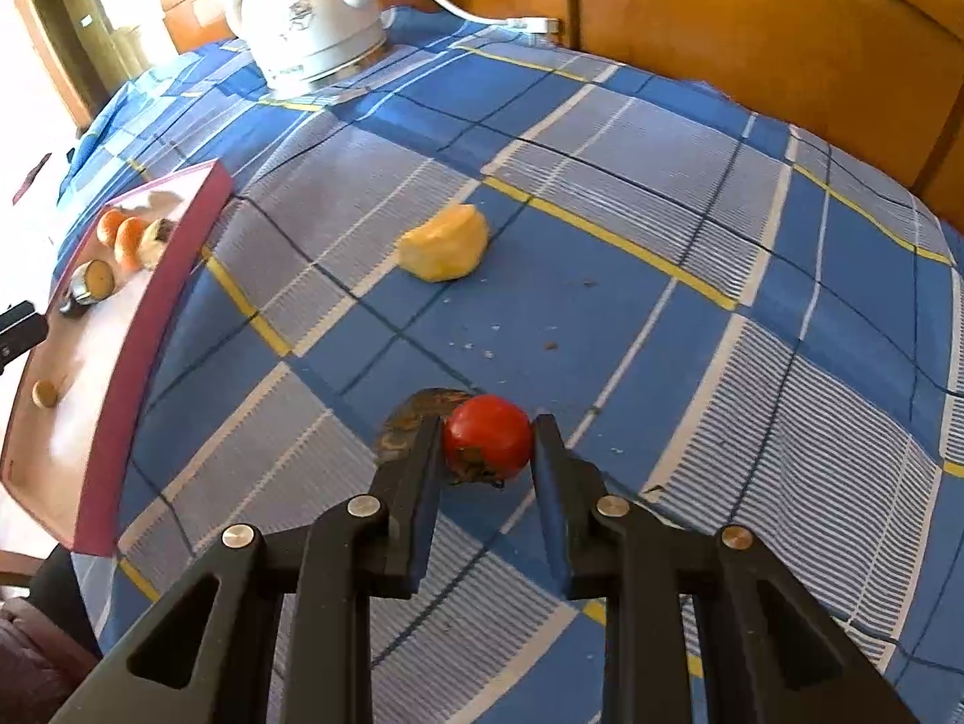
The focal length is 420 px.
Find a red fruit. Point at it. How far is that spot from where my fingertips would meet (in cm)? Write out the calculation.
Where the fingertips would meet: at (490, 429), depth: about 12.9 cm
Red fruit: at (486, 433), depth: about 10.8 cm
Ahead = object depth - fingertip depth = 10.8 - 12.9 = -2.1 cm
Right of the fingertips: about -0.1 cm
Down from the fingertips: about -0.5 cm
Distance = sqrt(ahead^2 + right^2 + down^2) = sqrt((-2.1)^2 + (-0.1)^2 + (-0.5)^2) = 2.2 cm
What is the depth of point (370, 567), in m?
0.064
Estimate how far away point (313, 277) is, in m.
0.225
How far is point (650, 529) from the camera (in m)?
0.070
